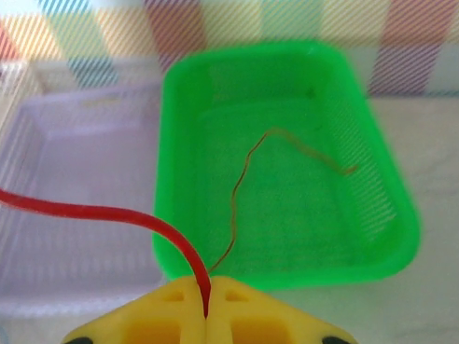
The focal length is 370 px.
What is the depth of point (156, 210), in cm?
40.2
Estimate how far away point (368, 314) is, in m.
0.39
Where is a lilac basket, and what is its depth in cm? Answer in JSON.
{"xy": [83, 146], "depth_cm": 61.5}
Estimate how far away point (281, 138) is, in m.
0.56
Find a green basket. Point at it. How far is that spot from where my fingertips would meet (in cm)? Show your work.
Where the fingertips would meet: at (205, 297), depth ≈ 9.3 cm
Green basket: at (317, 226), depth ≈ 46.0 cm
Ahead = object depth − fingertip depth = 46.0 − 9.3 = 36.7 cm
Right of the fingertips ≈ 14.7 cm
Down from the fingertips ≈ 4.8 cm
Straight-line distance = √(ahead² + right² + down²) = √(36.7² + 14.7² + 4.8²) = 39.8 cm
